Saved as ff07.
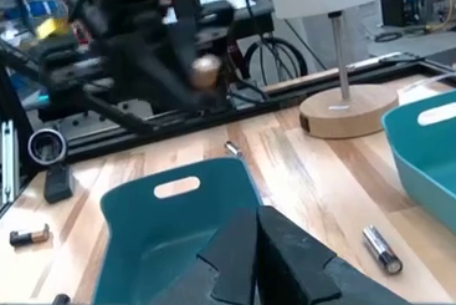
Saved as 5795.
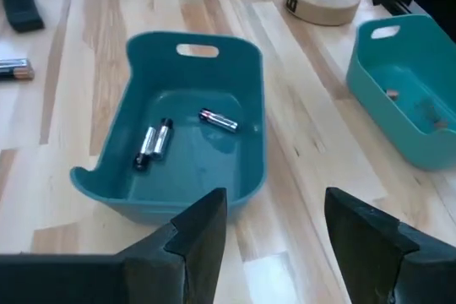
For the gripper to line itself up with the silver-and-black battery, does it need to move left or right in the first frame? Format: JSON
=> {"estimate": "right"}
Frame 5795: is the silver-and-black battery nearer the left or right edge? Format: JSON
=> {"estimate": "left"}
